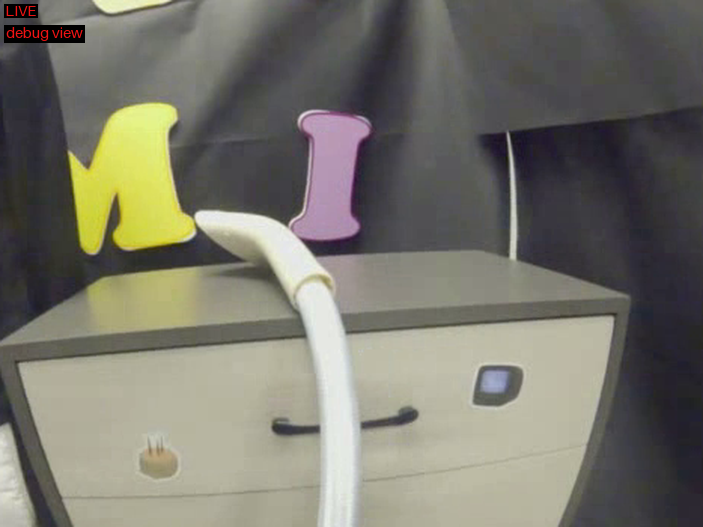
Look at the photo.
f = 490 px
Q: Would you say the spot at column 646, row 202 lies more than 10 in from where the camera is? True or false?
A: True.
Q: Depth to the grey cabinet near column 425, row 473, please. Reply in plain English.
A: Seen from the camera, the grey cabinet near column 425, row 473 lies at a depth of 14.6 in.
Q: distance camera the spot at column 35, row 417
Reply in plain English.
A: In this image, the depth of the spot at column 35, row 417 is roughly 11.9 in.
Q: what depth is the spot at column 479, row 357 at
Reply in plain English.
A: The depth at the spot at column 479, row 357 is 14.4 in.
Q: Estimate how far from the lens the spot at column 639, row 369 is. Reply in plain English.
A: The estimated depth of the spot at column 639, row 369 from the camera is 27.7 in.
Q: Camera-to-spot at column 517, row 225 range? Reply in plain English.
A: The z-distance from the camera to the spot at column 517, row 225 is 39.3 in.
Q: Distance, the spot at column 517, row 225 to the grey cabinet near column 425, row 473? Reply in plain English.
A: The real-world distance between the spot at column 517, row 225 and the grey cabinet near column 425, row 473 is approximately 29.5 in.
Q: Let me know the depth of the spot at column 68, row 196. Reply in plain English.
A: In this image, the depth of the spot at column 68, row 196 is roughly 18.8 in.
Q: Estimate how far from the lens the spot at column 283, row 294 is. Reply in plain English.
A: The camera is separated from the spot at column 283, row 294 by 16.4 in.
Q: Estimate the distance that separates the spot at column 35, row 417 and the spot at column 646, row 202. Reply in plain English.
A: The distance separating the spot at column 35, row 417 and the spot at column 646, row 202 is roughly 32.7 in.
